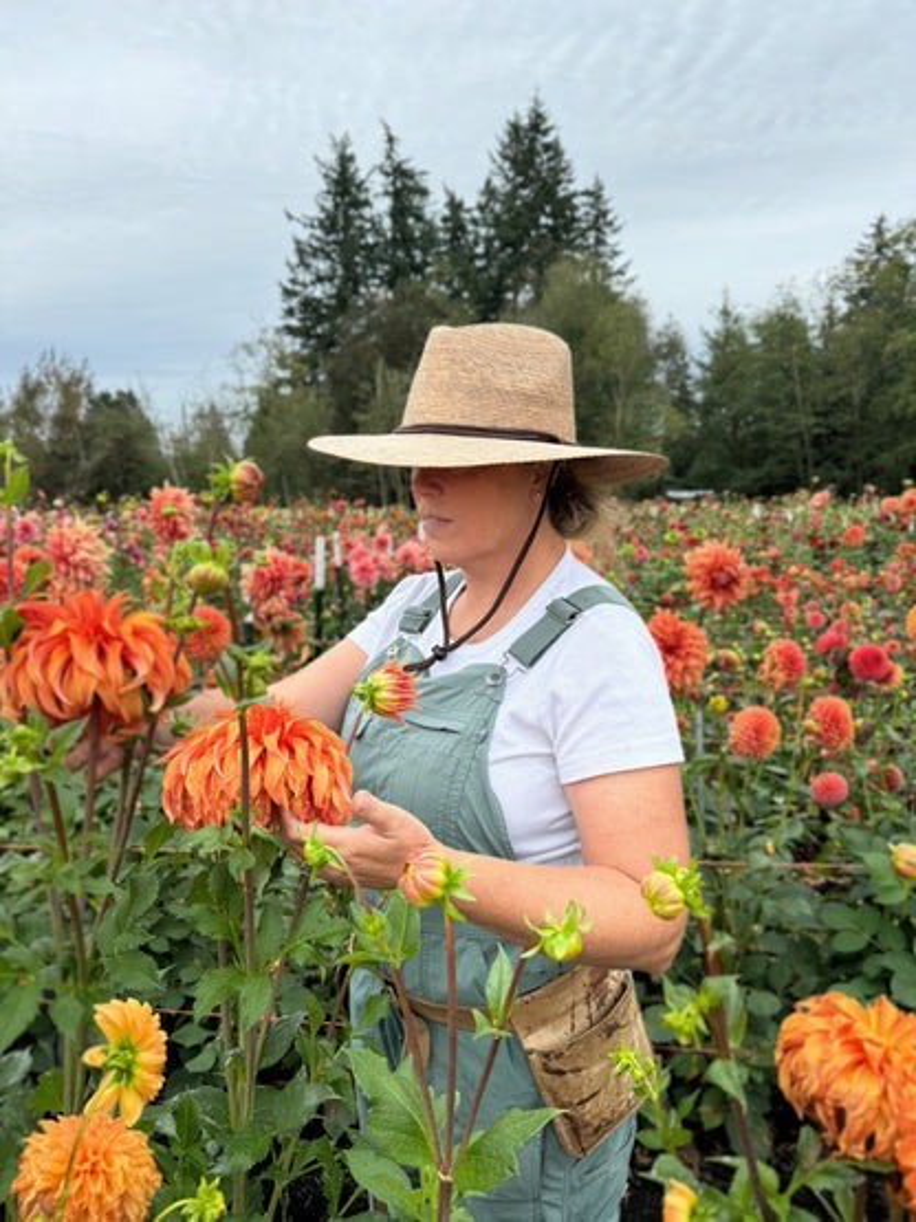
- Depth of the straw sun hat from the viewer?
- 1.45 m.
- Which sits further from the lens, the canvas tool pouch at (571, 1049) or the point at (29, 751)?
- The canvas tool pouch at (571, 1049).
- Which is nearer to us in this shot, the hat brim or the point at (131, 1046)?
- The point at (131, 1046).
- Find the depth of the black chin cord.
- 1.45 m.
- Say the depth of the woman.
- 1.35 m.
- how far away is the point at (600, 734) from the camera in this shot
- 1.29 m.
- Need depth of the point at (203, 782) from the camera.
- 1.00 m.
